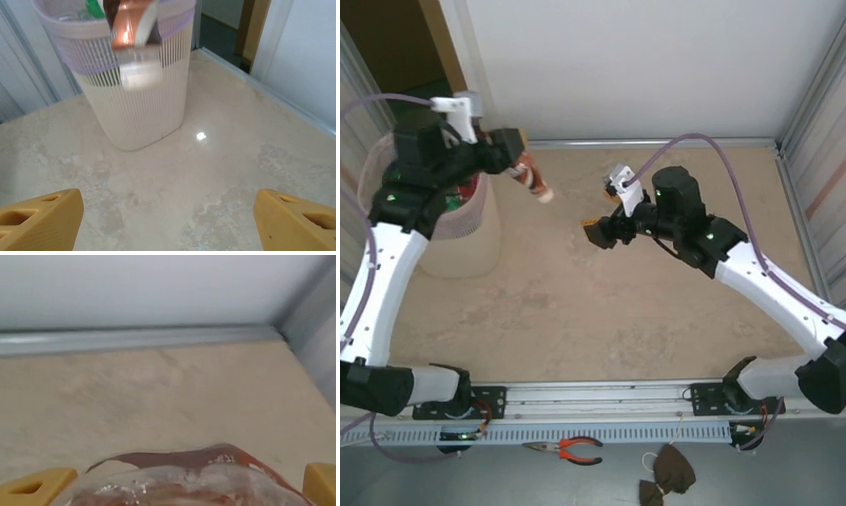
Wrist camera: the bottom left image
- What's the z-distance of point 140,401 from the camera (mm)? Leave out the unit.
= 656
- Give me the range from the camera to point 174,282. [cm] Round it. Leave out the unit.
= 76
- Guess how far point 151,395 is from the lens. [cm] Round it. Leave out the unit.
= 67
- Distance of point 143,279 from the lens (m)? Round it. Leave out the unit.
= 0.72
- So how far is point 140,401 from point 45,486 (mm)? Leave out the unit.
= 572
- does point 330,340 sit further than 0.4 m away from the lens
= Yep.
